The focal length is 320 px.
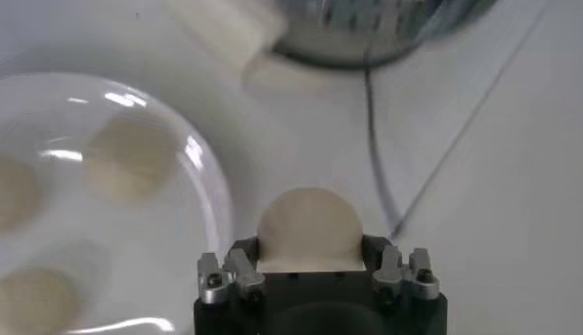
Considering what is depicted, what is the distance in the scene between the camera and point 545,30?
50.7 cm

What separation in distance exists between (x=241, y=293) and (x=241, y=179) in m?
0.253

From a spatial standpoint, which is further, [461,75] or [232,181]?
[461,75]

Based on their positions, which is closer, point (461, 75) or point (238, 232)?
point (238, 232)

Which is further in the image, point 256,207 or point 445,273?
point 445,273

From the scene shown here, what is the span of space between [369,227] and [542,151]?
1.098ft

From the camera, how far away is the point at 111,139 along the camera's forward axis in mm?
342

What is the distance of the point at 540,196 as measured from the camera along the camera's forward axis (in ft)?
1.688

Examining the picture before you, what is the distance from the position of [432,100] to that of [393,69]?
80 millimetres

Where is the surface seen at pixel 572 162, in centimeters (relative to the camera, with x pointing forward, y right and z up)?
(52.3, 47.5, 0.8)

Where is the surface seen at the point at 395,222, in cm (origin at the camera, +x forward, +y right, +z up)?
(46.2, 15.1, -8.0)

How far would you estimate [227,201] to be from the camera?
37.0 centimetres

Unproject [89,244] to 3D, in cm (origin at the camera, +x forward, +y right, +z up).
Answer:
(34.4, -21.4, -8.2)

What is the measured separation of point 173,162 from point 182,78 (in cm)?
9.6

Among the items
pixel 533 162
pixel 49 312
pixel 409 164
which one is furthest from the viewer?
pixel 533 162

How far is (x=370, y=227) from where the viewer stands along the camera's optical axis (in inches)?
17.66

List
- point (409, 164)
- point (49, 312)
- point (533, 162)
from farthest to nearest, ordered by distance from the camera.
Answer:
point (533, 162) > point (409, 164) > point (49, 312)

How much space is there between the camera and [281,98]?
0.407 meters

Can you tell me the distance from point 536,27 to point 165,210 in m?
0.638

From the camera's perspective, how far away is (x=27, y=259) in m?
0.328

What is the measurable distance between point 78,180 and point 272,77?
0.241 meters

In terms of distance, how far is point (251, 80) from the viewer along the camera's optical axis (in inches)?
15.55

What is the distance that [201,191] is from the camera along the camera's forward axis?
370mm
